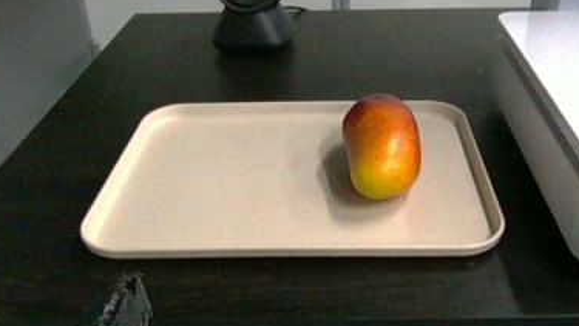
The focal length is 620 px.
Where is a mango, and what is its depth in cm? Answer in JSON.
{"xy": [382, 146], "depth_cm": 46.1}
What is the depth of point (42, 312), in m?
0.390
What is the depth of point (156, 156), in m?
0.544
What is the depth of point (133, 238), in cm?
44.6
